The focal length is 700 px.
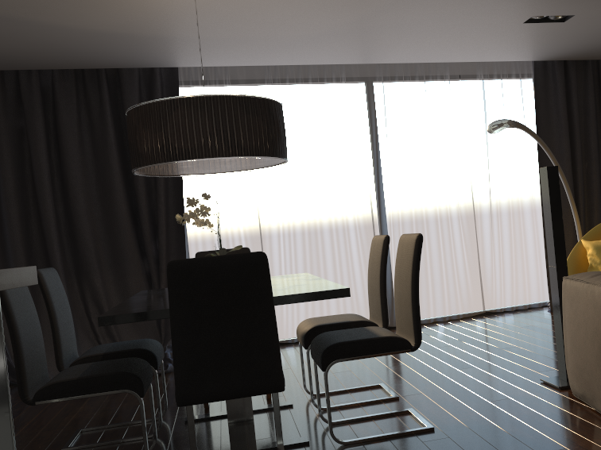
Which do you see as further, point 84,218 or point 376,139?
point 376,139

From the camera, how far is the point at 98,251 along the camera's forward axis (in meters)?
6.14

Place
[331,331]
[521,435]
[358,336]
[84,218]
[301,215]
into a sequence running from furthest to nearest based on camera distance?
[301,215] → [84,218] → [331,331] → [358,336] → [521,435]

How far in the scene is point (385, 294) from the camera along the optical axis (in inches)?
160

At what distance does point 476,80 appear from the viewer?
7.09m

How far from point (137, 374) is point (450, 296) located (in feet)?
14.2

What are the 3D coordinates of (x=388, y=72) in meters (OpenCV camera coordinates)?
(0.87, -1.50, 6.87)

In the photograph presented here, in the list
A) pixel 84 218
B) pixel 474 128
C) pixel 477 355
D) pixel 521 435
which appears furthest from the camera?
pixel 474 128

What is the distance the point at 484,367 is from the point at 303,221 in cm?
256

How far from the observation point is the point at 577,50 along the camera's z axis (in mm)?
6341

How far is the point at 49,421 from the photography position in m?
4.61

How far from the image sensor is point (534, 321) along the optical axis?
6252 millimetres

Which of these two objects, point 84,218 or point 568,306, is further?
point 84,218

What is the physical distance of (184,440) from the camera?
376cm

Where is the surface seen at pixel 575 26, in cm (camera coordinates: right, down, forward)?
(224, -163, 551)

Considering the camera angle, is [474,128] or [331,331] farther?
[474,128]

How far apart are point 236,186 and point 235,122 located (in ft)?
10.2

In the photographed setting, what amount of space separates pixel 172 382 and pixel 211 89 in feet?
8.69

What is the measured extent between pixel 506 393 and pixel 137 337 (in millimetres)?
3443

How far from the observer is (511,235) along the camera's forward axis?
278 inches

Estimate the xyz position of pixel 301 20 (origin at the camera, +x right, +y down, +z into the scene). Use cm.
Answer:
(2, -142, 493)

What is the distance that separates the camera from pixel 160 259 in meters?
6.19

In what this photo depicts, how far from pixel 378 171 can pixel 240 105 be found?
3.56 meters
